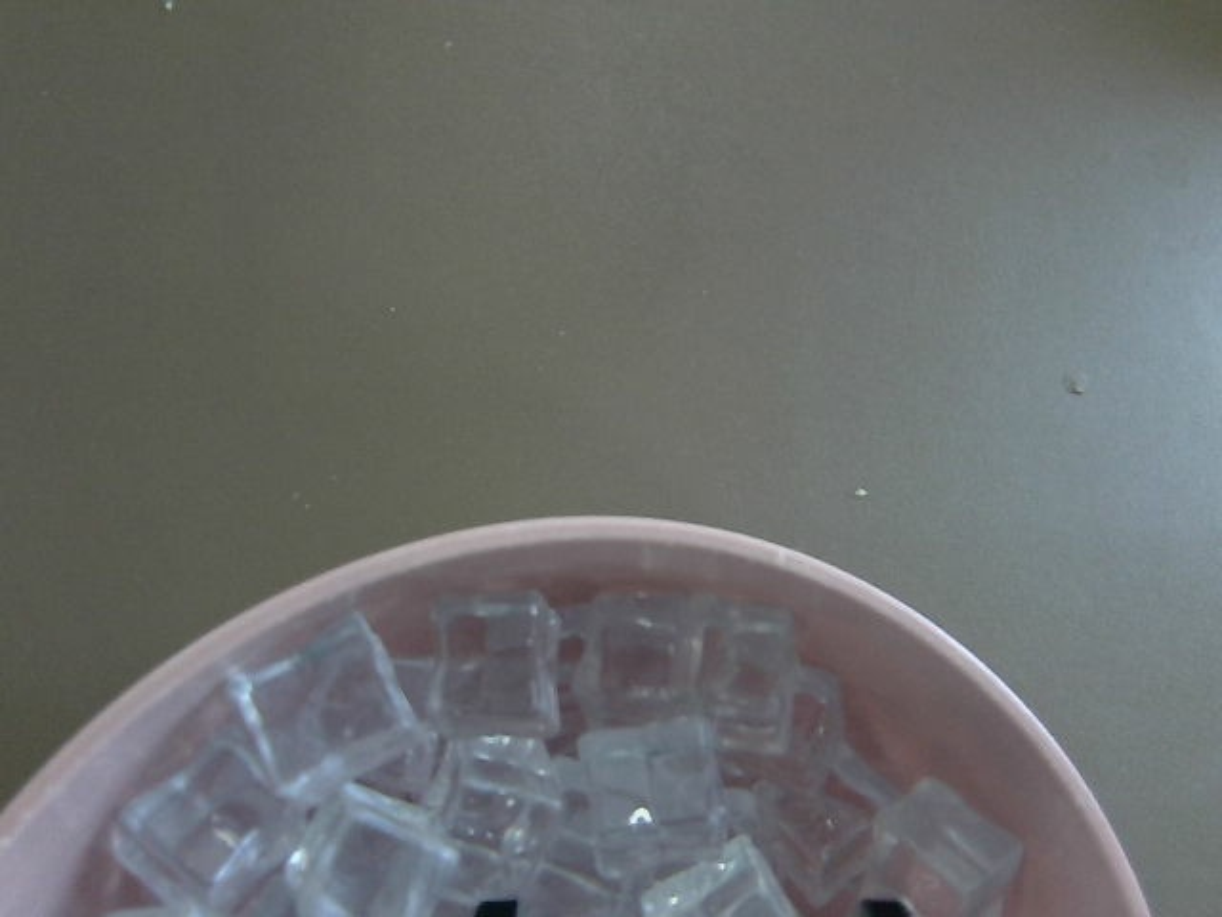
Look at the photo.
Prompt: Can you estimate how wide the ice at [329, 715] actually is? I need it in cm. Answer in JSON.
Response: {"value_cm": 2.5}

